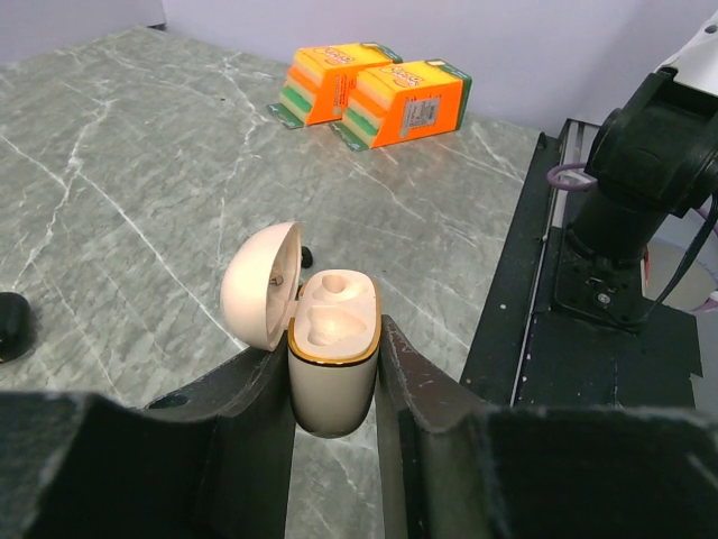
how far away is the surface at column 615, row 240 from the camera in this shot Roughly 372 mm from the viewpoint.
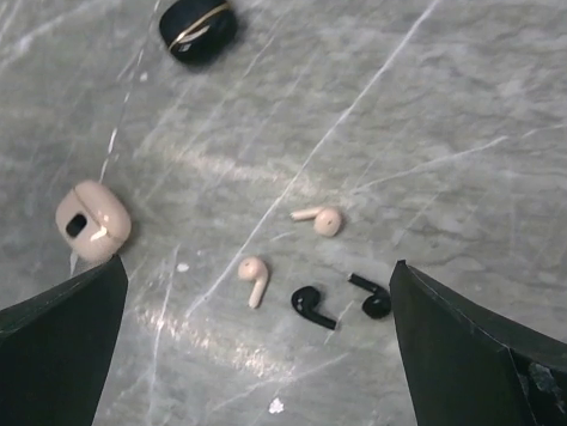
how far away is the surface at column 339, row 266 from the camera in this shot Roughly 286 mm from the viewpoint.
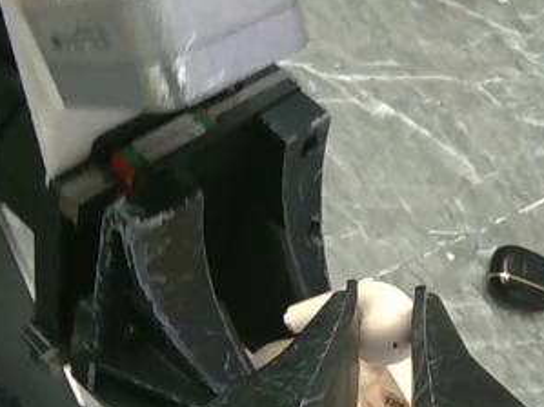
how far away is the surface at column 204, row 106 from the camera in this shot Roughly 202 mm from the viewpoint.
